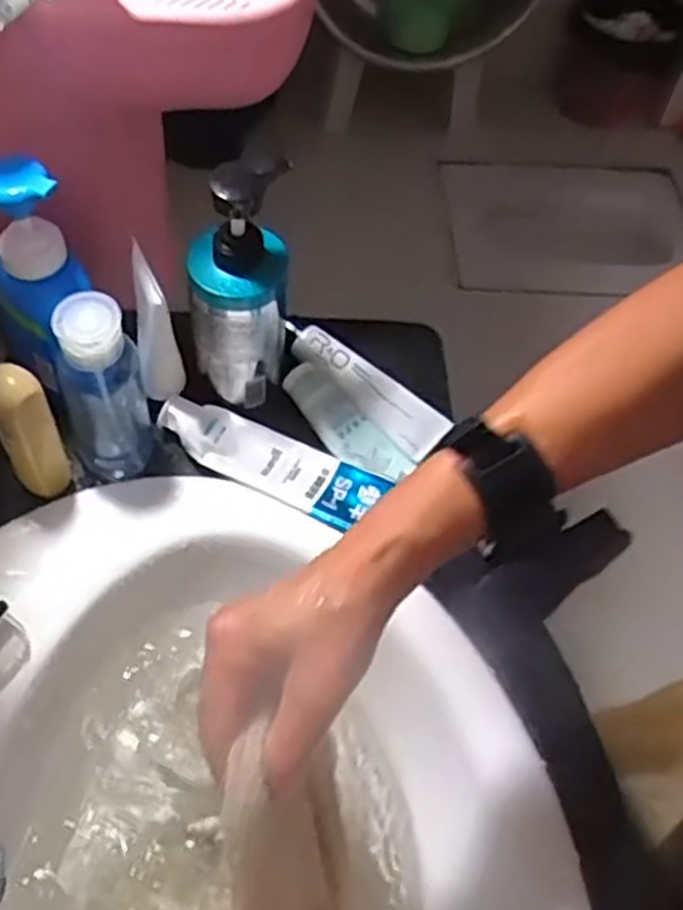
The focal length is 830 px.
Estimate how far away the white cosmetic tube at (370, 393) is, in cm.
68.7
